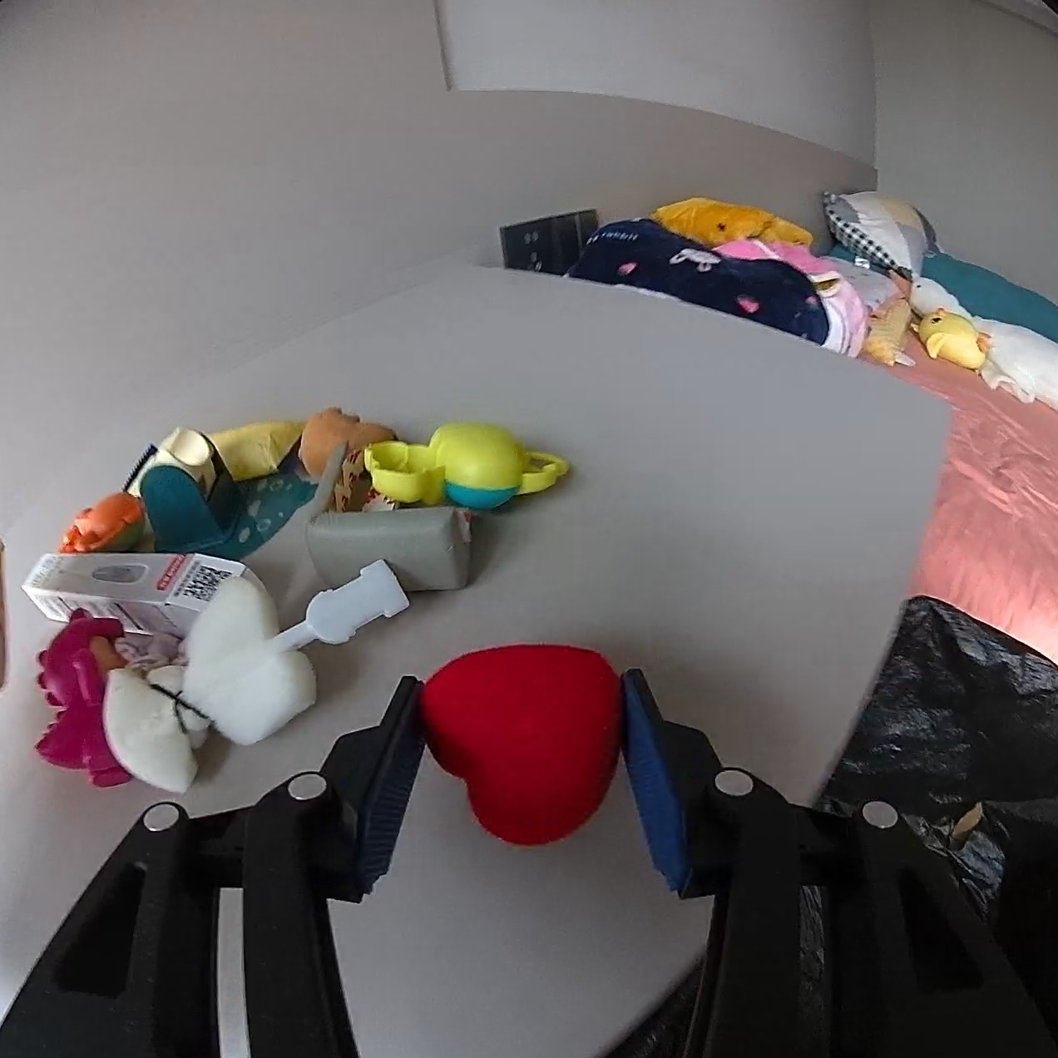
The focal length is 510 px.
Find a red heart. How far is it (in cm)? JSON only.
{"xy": [521, 722], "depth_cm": 10.2}
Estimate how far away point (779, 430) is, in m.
0.228
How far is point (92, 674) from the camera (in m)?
0.124
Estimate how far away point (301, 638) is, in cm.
14.3
